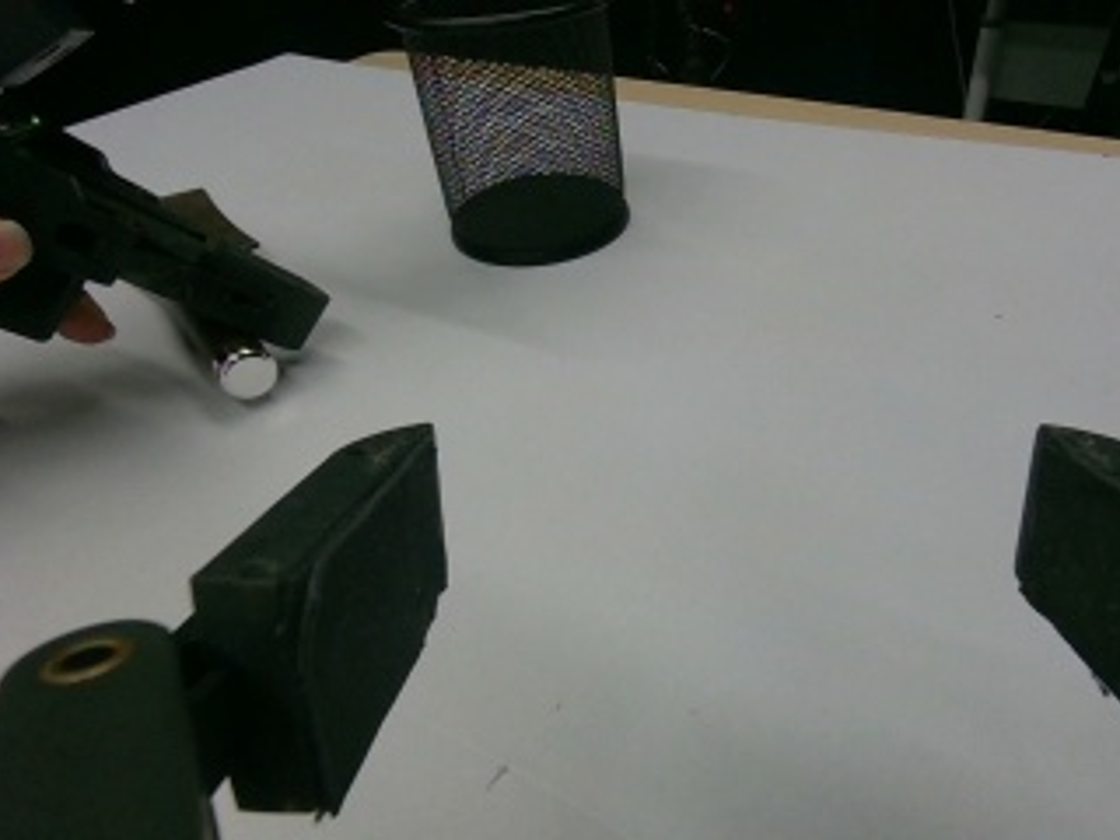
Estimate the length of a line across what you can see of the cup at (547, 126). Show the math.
Actual size ≈ 7.6 cm
Edge pixels: (427, 137), (616, 120)
Size in the image = √((616 - 427)² + (137 - 120)²) = 190 px
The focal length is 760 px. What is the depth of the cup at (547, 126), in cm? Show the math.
Distance from the camera = focal length · actual size / size in the image = 760 · 7.6 / 190 = 30.4 cm
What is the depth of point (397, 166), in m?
0.423
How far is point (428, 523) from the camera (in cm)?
8.8
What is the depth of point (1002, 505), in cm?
21.1
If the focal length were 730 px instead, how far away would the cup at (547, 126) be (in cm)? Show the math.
Distance from the camera = focal length · actual size / size in the image = 730 · 7.6 / 190 = 29.2 cm
